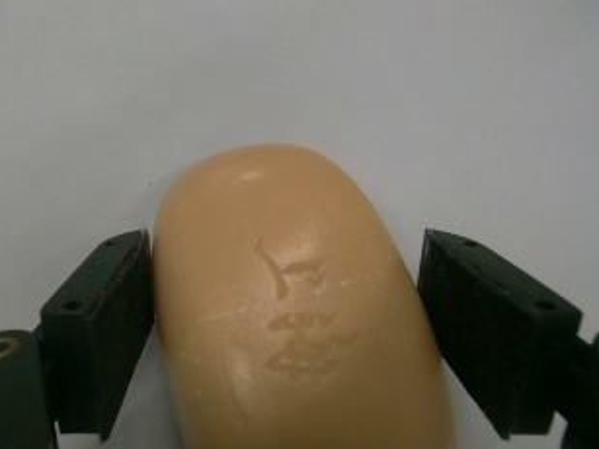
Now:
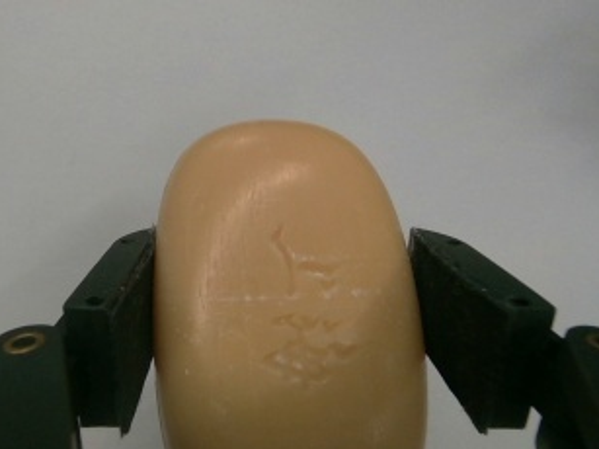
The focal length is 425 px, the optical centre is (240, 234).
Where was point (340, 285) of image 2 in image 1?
moved
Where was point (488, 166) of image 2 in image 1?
[579, 122]
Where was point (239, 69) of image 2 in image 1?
out of view
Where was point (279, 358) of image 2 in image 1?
moved
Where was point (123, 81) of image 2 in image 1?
out of view
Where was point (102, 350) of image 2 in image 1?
on the gripper
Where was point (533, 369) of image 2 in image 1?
on the gripper
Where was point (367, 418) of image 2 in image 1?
moved
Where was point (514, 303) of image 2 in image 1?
on the gripper
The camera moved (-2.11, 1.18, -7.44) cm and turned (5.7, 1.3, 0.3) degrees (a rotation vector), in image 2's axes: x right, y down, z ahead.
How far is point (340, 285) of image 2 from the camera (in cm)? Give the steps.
Same point in image 1: it moved, so can't triangulate
Depth by eye: about 8.3 cm
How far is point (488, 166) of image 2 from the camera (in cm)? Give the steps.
Same point in image 1: (579, 122)
Lens distortion: small
Without the rotation = (579, 122) rotated by (-5.7, -1.3, -0.3) degrees = (556, 166)
Disparity in x = 556 - 488 = 68 px
Pixels from centre = 556 - 240 = 316 px
Depth = (focal length * move right - pixels from centre * move ahead) / disparity = (425 * (-2.11) - 316 * (-7.44)) / 68 = (-896.75 - (-2351.04)) / 68 = 1454.29 / 68 = 21.4 cm
